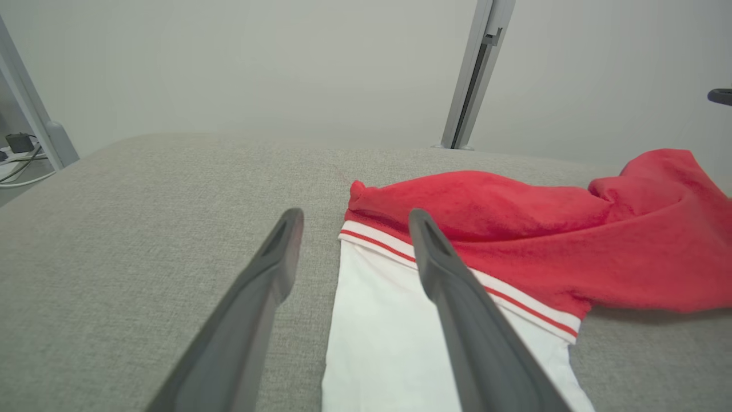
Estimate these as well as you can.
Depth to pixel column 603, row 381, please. I'd say 15.2 centimetres.
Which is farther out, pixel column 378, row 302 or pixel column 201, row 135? It would be pixel column 201, row 135.
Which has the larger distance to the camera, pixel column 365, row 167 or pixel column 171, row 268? Pixel column 365, row 167 is the farther one.
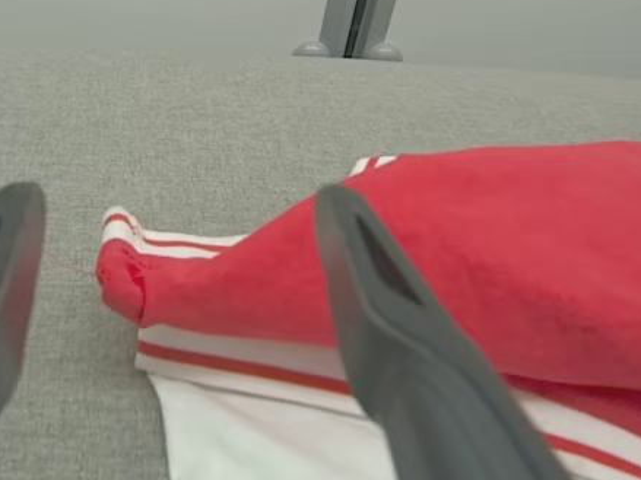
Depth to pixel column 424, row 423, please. I'd say 7.7 centimetres.
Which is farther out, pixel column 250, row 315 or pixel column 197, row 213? It would be pixel column 197, row 213.
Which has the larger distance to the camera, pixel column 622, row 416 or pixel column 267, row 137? Pixel column 267, row 137 is the farther one.
